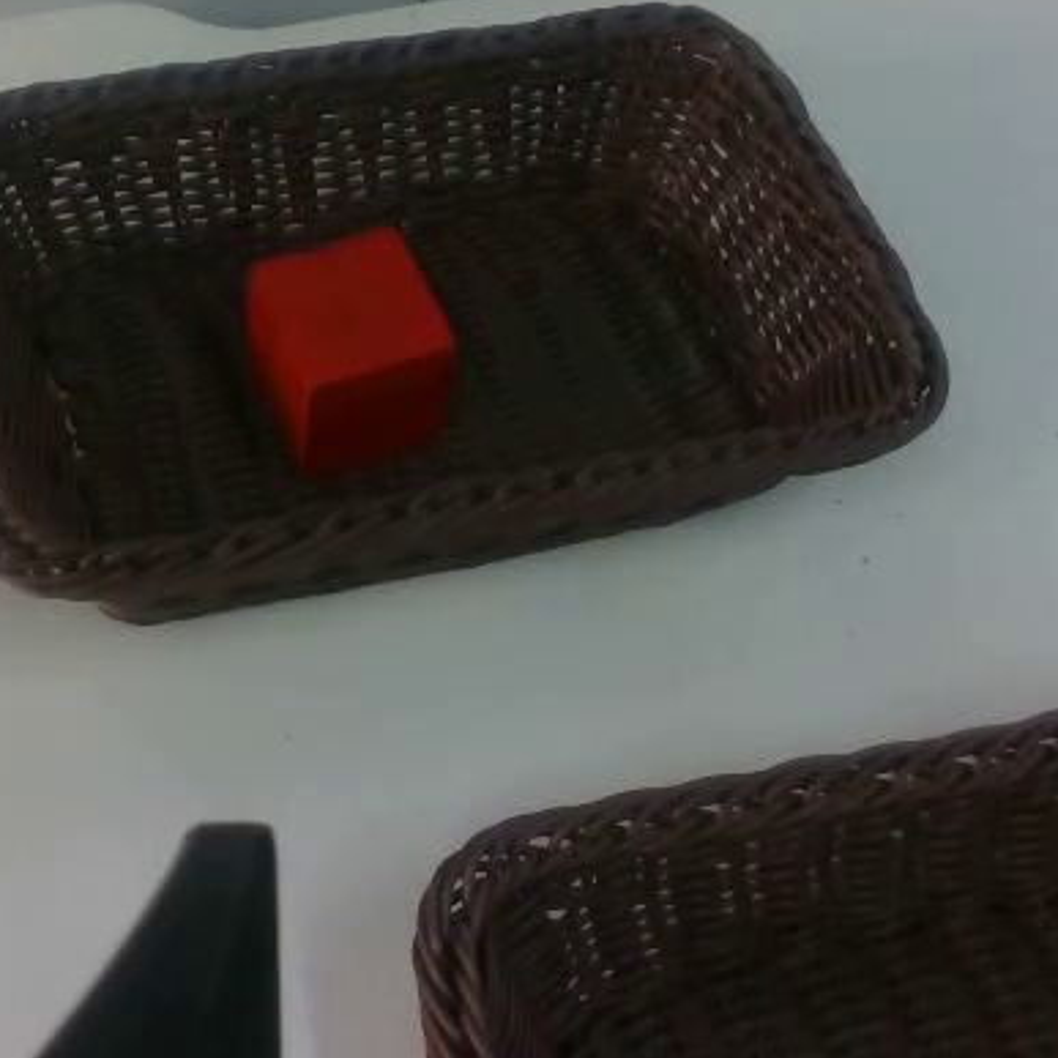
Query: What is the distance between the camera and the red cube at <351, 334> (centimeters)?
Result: 49.2 centimeters.
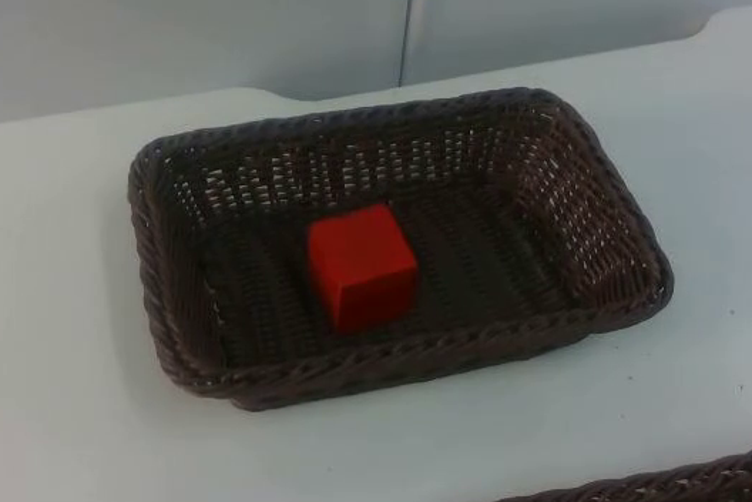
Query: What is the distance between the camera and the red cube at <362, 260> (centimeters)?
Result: 49.3 centimeters.
